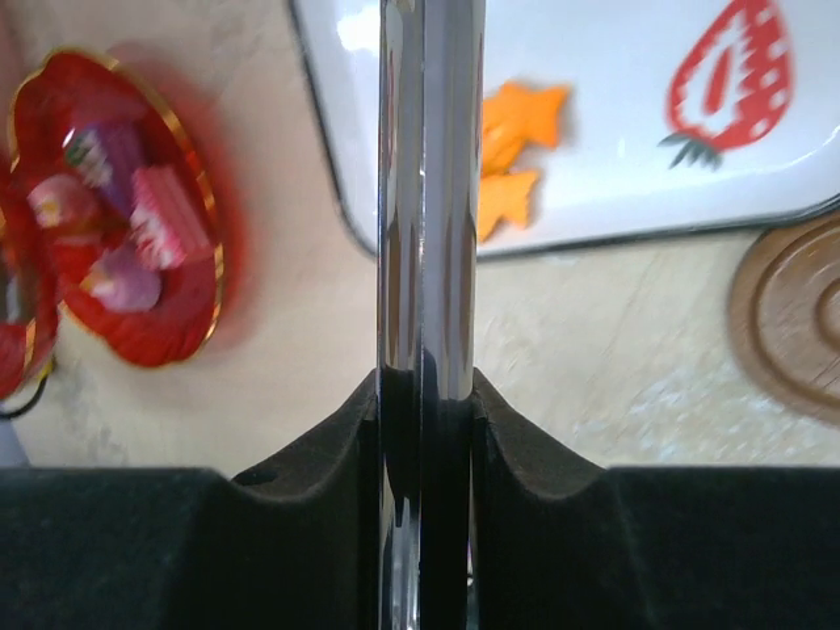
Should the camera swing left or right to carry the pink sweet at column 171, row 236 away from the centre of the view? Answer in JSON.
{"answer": "right"}

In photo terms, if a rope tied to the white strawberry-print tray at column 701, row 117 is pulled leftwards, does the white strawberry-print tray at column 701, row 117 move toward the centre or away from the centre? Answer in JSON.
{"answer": "toward the centre"}

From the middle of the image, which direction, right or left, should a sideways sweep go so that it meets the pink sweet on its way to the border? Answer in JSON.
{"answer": "left"}

